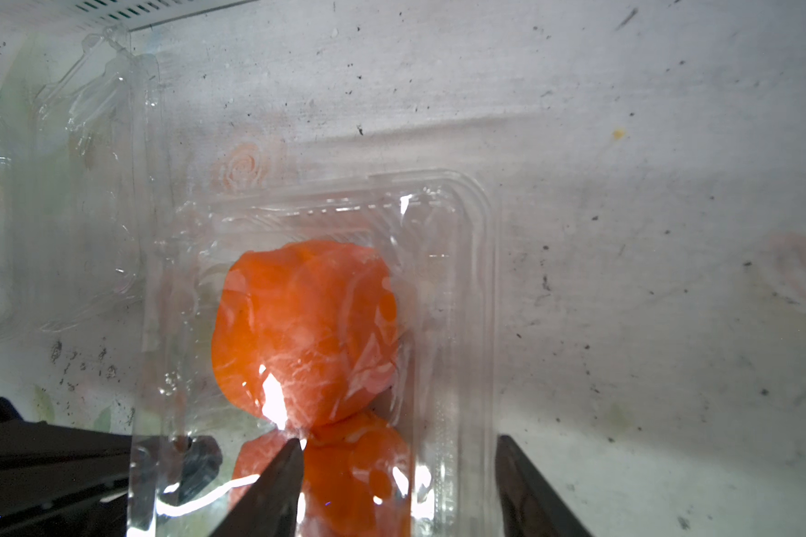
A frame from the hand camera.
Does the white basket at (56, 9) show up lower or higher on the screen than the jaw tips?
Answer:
higher
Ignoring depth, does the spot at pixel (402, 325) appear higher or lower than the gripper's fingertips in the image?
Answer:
higher
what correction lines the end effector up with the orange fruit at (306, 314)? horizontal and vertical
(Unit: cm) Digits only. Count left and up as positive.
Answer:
(+3.5, +2.4)
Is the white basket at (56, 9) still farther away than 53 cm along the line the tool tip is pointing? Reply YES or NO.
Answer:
NO
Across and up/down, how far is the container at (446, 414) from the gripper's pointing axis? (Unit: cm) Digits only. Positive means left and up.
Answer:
(-2.3, -3.7)
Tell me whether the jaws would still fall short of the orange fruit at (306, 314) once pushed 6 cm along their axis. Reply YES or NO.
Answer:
NO
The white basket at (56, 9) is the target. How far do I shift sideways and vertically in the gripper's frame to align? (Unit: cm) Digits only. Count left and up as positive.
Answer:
(+25.8, +15.0)
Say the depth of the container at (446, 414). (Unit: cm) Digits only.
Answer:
15.1
